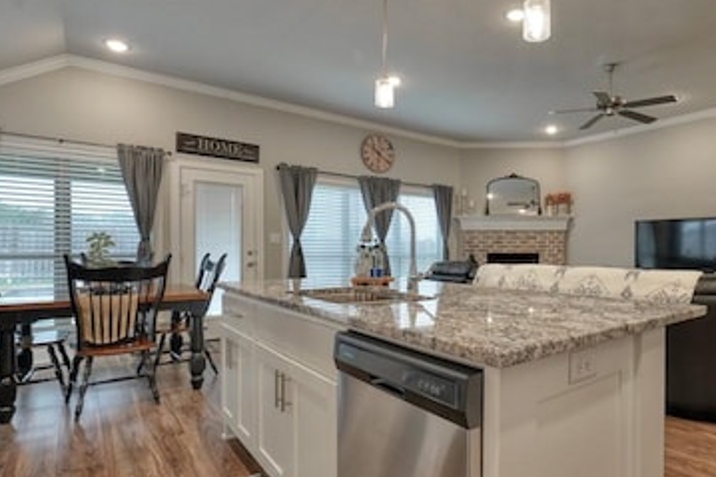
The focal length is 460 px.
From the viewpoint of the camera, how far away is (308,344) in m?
1.70

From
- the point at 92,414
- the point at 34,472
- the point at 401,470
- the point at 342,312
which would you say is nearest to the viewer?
the point at 401,470

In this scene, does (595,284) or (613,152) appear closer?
(595,284)

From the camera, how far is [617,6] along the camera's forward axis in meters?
3.02

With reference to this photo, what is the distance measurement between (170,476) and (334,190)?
4.25m

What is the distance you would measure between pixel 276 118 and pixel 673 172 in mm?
5159

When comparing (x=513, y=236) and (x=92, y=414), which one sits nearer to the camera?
(x=92, y=414)

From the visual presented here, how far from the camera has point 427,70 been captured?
4.51 m

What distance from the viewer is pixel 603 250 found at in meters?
6.20

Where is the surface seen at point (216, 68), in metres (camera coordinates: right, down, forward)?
(-1.26, -1.64, 4.91)

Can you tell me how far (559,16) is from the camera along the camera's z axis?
3.25 m

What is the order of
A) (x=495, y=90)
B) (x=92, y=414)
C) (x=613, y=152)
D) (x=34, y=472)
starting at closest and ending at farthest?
(x=34, y=472) → (x=92, y=414) → (x=495, y=90) → (x=613, y=152)

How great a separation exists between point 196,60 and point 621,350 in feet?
15.2

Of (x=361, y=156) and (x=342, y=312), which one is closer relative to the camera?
(x=342, y=312)

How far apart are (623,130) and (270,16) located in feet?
16.3

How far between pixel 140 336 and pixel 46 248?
189 centimetres

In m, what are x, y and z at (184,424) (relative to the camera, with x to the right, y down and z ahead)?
(-1.00, 1.16, 3.09)

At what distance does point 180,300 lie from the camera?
3.57 m

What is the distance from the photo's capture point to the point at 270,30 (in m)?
3.96

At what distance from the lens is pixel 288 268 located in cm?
580

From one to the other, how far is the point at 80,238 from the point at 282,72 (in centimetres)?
246

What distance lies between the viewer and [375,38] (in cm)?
393

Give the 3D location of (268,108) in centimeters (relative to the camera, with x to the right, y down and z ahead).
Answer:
(-94, -152, 580)
